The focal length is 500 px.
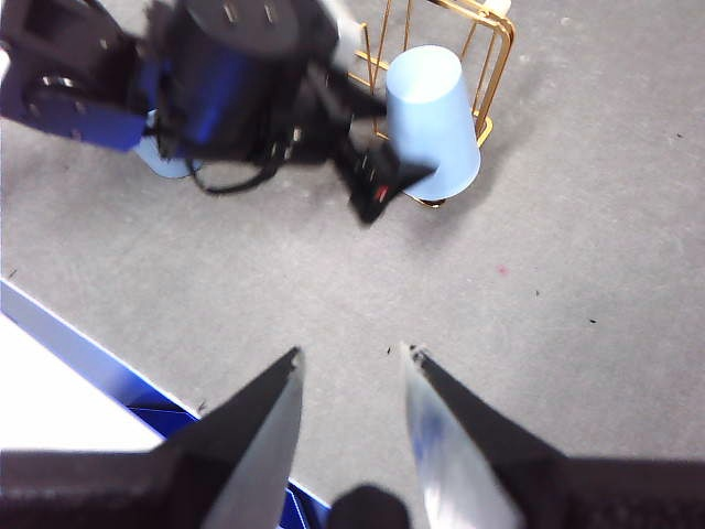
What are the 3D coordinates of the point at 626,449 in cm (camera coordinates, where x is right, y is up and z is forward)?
(21.6, -15.2, 40.6)

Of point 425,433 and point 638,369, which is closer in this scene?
point 425,433

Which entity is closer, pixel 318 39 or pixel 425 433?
pixel 425 433

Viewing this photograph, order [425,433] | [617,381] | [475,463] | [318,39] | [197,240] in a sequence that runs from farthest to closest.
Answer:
[197,240] > [617,381] > [318,39] > [425,433] > [475,463]

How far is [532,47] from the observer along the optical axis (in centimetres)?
57.1

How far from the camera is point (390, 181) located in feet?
1.12

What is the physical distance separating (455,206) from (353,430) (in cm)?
23.2

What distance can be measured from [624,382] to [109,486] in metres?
0.46

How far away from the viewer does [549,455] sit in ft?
0.26

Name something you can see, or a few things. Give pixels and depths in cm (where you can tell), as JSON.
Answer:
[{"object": "rack", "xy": [496, 66]}, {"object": "cup", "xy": [435, 116], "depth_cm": 36.6}]

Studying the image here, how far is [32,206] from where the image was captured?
0.48 m

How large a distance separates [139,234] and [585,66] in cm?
50.9

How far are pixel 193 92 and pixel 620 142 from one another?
445 mm

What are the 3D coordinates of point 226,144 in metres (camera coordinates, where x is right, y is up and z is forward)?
(-0.080, 0.070, 0.296)

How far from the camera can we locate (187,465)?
59 mm

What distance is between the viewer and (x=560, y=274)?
0.46 m

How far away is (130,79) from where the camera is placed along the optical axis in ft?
0.91

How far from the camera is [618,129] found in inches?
20.85
